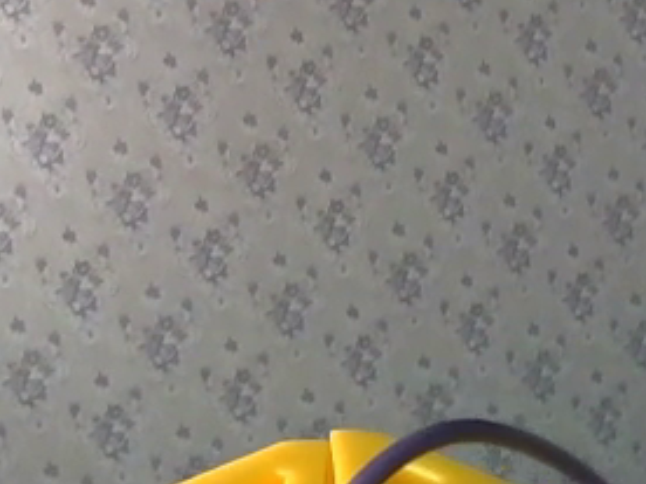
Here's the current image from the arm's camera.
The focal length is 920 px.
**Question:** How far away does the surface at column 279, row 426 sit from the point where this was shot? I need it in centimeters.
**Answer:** Roughly 85.6 centimeters

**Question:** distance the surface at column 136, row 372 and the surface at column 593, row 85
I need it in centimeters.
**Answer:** Roughly 51.3 centimeters

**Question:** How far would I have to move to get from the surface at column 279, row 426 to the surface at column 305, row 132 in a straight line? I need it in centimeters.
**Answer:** Roughly 26.9 centimeters

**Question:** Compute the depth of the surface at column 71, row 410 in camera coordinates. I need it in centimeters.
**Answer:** Roughly 80.7 centimeters

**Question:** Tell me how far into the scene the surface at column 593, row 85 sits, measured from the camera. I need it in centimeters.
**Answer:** Roughly 89.3 centimeters

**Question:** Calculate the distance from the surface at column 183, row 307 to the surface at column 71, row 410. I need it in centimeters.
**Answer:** Roughly 12.9 centimeters

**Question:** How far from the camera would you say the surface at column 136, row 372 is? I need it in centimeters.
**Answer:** Roughly 81.7 centimeters

